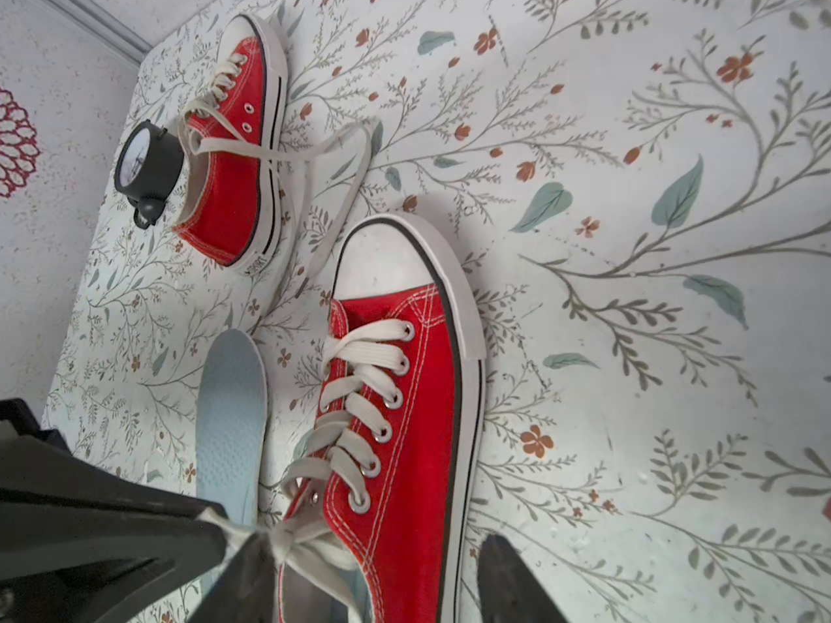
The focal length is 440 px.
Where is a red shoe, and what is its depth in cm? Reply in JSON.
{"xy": [375, 517], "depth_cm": 18.1}
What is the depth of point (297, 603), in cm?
19.6
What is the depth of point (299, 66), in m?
0.420
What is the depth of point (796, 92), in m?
0.183
